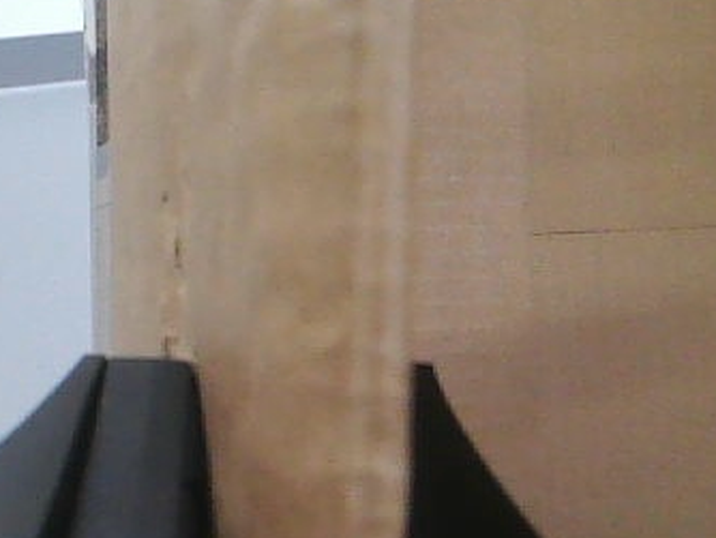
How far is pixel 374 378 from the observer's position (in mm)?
76

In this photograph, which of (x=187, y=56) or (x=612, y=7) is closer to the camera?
(x=187, y=56)

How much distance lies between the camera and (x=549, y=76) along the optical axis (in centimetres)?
36.0

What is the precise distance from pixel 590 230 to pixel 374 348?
12.08 inches

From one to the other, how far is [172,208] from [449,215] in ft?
0.81

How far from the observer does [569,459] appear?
1.181 feet

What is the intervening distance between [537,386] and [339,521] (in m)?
0.29

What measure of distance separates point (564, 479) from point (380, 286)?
0.30 metres

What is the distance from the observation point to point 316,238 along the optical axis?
0.08 metres

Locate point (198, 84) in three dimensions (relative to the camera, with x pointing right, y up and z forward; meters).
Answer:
(-0.017, 0.020, 0.110)

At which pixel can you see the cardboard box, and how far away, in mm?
(260, 157), 88 mm

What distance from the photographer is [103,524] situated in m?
0.09

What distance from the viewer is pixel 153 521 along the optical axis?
0.281ft

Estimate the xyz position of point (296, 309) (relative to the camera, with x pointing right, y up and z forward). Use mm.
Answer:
(-5, -3, 81)

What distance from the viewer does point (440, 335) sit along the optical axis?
361mm

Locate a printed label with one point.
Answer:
[99, 50]

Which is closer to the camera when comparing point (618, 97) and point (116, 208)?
point (116, 208)

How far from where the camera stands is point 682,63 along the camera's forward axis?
0.37 meters

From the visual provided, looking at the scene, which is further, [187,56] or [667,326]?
[667,326]
